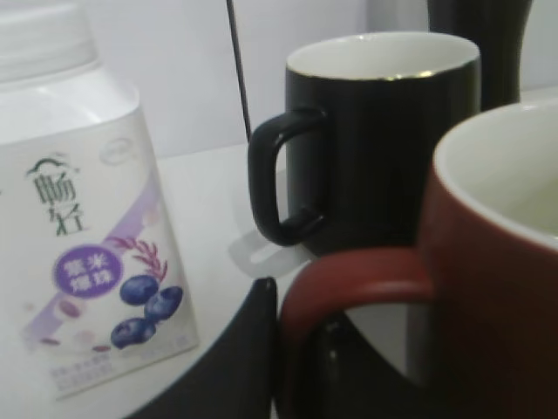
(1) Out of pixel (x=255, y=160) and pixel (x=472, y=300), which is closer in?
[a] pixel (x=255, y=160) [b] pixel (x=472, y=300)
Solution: [b]
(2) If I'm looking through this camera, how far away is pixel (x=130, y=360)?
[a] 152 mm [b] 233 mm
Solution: [a]
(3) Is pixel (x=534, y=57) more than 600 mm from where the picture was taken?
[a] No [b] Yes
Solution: [a]
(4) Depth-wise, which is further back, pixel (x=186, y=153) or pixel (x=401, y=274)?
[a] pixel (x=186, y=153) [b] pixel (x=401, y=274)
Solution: [a]
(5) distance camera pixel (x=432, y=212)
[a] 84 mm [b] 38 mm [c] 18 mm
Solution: [a]
